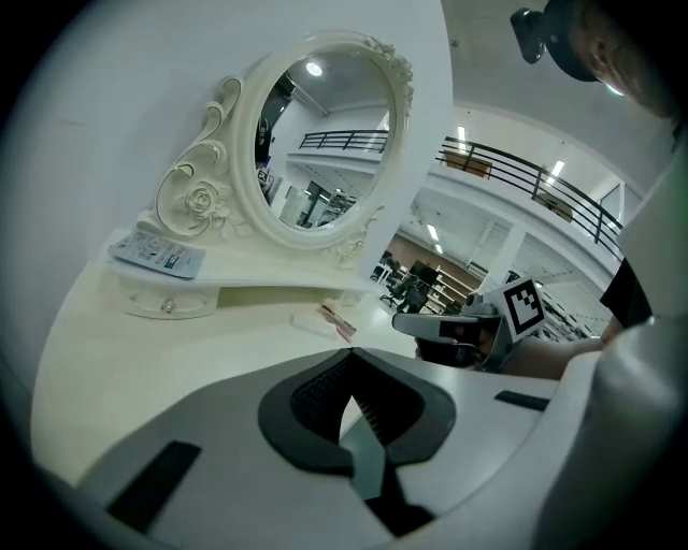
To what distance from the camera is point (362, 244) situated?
0.679m

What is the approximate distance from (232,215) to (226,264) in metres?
0.110

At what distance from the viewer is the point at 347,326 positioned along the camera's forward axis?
46.0cm

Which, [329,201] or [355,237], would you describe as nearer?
[355,237]

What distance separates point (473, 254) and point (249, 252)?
196.92 inches

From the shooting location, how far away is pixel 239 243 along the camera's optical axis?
0.342 metres

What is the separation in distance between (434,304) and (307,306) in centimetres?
453.1

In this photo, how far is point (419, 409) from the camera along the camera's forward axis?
0.050 metres

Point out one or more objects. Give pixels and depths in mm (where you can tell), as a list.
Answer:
- tube [339, 321]: 466 mm
- packet [159, 251]

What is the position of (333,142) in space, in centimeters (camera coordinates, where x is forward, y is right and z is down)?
(388.4, -33.3, -370.5)

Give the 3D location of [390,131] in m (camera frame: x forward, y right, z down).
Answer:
(0.500, 0.174, -0.546)

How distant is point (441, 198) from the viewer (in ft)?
8.514

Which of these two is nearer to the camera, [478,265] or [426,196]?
[426,196]

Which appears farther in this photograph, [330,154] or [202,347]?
[330,154]

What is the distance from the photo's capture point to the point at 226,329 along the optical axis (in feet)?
0.837

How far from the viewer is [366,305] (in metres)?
0.734

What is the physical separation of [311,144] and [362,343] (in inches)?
216.25

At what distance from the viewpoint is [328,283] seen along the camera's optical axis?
48.1cm
